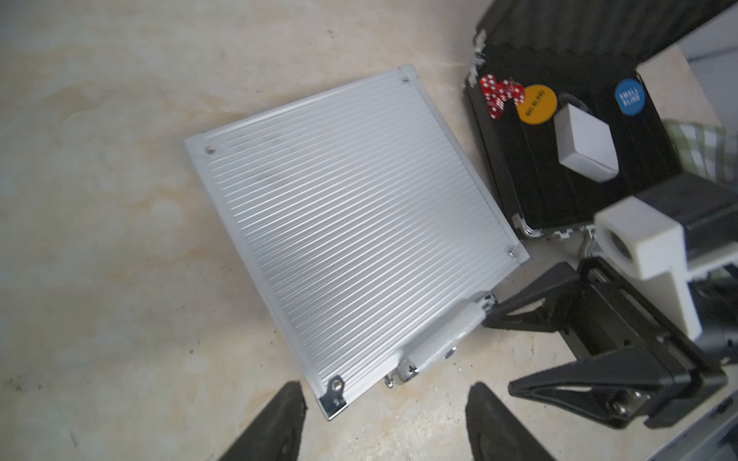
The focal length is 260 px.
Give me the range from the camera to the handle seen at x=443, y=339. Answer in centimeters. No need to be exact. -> 18 centimeters
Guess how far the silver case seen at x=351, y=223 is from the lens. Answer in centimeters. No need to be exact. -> 19 centimeters
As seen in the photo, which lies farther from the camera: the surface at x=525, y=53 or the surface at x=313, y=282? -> the surface at x=525, y=53
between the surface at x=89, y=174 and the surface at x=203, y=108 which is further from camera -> the surface at x=203, y=108
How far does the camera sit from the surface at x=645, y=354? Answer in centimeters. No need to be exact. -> 15 centimeters
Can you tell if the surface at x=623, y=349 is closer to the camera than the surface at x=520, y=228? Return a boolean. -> true
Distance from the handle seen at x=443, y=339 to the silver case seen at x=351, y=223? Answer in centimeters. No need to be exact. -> 10 centimeters
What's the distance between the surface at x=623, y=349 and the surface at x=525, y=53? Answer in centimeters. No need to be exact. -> 33 centimeters
